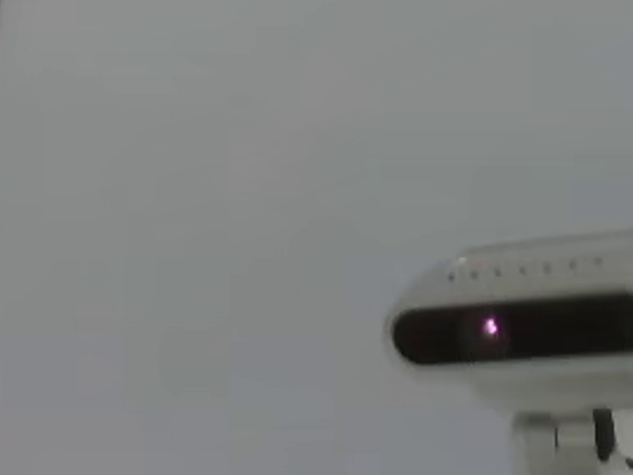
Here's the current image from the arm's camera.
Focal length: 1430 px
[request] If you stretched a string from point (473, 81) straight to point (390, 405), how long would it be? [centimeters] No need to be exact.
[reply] About 18 cm, straight-line.
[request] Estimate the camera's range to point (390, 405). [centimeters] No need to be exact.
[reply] Point (390, 405) sits about 75 cm away.
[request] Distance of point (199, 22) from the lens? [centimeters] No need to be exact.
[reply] I'd estimate 78 cm.
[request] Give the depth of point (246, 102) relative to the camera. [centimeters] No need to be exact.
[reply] 77 cm.
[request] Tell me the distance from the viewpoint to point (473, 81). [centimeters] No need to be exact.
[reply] Its depth is about 75 cm.
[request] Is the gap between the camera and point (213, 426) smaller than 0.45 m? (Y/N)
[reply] N
